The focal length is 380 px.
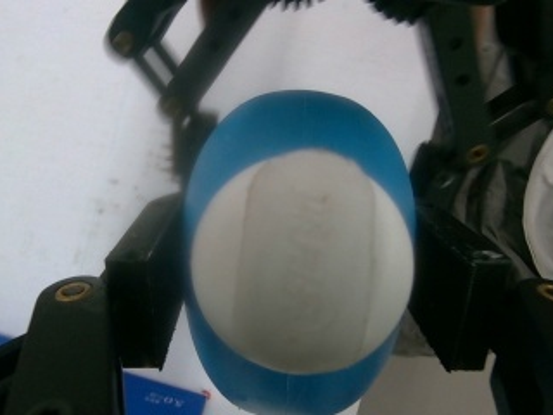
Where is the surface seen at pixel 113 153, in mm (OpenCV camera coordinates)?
(-162, -54, 361)

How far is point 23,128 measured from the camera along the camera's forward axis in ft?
1.17

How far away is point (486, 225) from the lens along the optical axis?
1.604ft

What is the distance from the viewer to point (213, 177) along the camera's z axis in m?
0.08

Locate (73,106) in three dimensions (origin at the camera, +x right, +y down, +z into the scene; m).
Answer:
(-0.202, -0.101, 0.360)

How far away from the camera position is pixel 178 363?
0.36 meters

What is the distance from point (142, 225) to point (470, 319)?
0.07 meters

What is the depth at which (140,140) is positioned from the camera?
0.36 metres

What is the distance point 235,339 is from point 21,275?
0.38 m

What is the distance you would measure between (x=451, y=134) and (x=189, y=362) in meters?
0.33

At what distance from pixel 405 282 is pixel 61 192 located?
372 mm

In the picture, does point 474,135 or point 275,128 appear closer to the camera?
point 275,128

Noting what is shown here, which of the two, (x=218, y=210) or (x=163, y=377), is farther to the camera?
(x=163, y=377)

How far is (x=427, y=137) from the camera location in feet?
1.23

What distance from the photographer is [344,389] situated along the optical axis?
0.09m

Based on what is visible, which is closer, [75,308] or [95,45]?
[75,308]

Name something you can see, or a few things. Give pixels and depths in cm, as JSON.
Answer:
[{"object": "cap", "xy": [301, 267], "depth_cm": 7.0}, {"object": "blue shoulder", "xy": [301, 130], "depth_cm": 7.7}]

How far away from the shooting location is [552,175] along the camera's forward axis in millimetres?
464
